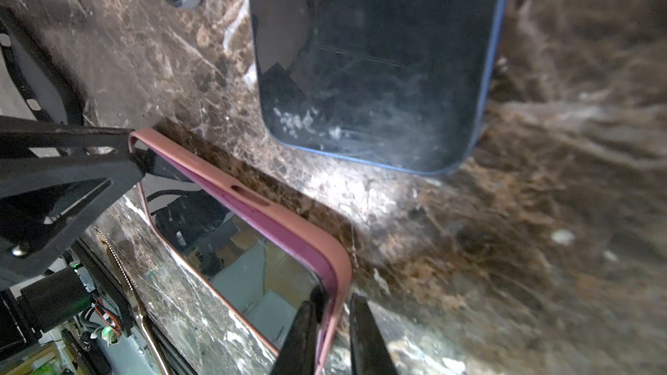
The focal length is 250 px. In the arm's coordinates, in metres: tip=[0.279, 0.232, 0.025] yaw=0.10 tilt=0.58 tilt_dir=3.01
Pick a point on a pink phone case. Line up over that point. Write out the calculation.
Pink phone case: pixel (310, 245)
Spot straight below the gripper: (331, 311)
Gap right in the picture ~ -0.010 m
Gap up in the picture ~ 0.022 m
Picture right, in the arm's axes = (cos(yaw), sin(yaw)) = (cos(0.10), sin(0.10)) = (0.995, 0.100)
Picture up, in the arm's axes = (-sin(yaw), cos(yaw)) = (-0.100, 0.995)
Move = gap right * picture right + gap up * picture up = -0.010 * (0.995, 0.100) + 0.022 * (-0.100, 0.995) = (-0.012, 0.021) m
Goal = tip + move = (0.279, 0.232) + (-0.012, 0.021) = (0.267, 0.253) m
Distance to move = sqrt((-0.012)**2 + 0.021**2) = 0.024 m
Lined up already (within 0.02 m)? 0.024 >= 0.02, so no
